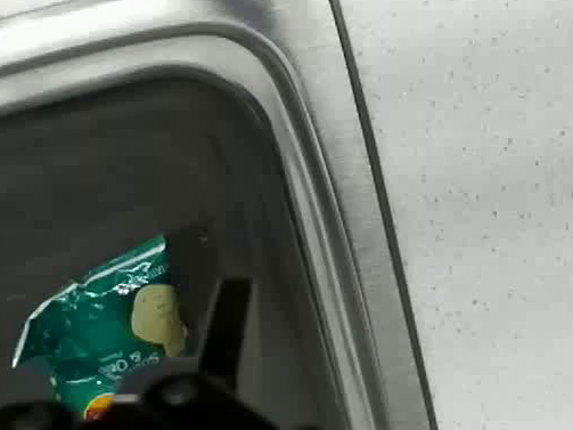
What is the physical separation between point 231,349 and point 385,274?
1.098 feet

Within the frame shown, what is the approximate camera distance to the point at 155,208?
563 millimetres

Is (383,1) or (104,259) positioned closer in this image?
(383,1)

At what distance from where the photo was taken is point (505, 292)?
18.96 inches

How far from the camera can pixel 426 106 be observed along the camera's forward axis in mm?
437

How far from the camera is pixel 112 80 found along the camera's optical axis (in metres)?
0.41

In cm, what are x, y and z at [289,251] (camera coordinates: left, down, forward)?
(-0.2, 2.1, 47.1)

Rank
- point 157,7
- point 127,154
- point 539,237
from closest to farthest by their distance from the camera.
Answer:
point 157,7 < point 539,237 < point 127,154

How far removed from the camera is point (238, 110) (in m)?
0.44

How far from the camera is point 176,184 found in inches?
22.05

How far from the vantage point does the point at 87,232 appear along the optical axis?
561 millimetres

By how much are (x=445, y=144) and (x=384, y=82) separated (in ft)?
0.16

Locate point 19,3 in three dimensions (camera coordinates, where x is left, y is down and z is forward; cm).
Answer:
(12.3, -9.8, 39.1)

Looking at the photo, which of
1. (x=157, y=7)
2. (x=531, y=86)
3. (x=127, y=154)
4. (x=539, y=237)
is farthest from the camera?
(x=127, y=154)

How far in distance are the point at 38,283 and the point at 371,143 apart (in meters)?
0.26

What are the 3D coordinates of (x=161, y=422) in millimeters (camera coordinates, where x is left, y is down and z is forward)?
(16, 27, 109)

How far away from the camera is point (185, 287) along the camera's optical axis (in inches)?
22.99

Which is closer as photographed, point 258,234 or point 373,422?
point 373,422

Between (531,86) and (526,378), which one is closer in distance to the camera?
(531,86)

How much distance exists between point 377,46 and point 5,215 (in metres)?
0.28

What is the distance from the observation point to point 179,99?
1.768 ft

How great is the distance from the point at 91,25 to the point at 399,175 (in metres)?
0.17

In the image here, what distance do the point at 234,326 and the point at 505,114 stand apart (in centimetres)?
34.1
